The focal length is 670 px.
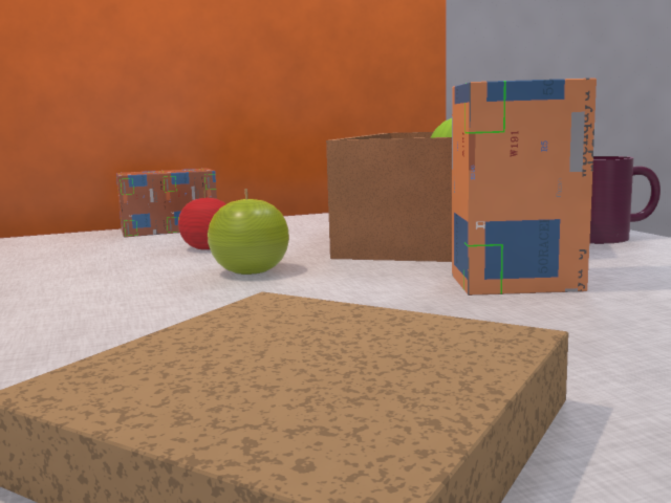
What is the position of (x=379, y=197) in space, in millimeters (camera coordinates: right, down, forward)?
(43, -53, 659)

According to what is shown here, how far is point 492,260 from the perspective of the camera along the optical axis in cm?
52.2

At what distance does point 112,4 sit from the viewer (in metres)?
1.005

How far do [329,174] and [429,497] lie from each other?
0.506 meters

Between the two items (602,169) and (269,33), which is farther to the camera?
(269,33)

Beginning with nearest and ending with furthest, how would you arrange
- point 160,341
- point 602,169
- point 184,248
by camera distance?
point 160,341 → point 602,169 → point 184,248

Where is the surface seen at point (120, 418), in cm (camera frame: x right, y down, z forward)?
(-7.7, 6.0, 23.9)

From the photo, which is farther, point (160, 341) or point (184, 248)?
point (184, 248)

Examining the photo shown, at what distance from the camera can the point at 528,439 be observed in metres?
0.270

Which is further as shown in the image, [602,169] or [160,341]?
[602,169]

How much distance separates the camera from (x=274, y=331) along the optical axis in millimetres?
334

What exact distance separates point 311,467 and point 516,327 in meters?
0.162

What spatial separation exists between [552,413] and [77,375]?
0.685ft

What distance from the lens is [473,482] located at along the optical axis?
213 millimetres

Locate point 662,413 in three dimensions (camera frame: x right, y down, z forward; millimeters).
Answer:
(152, 75, 311)

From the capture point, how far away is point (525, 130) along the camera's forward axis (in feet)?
1.652

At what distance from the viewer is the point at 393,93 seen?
117.8 centimetres

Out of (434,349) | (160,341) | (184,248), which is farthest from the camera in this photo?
(184,248)

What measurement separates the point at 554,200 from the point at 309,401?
0.333 metres

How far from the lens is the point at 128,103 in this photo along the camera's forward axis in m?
1.036

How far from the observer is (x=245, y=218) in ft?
1.939

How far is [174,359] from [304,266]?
35.9 centimetres

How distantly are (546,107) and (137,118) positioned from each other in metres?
0.724
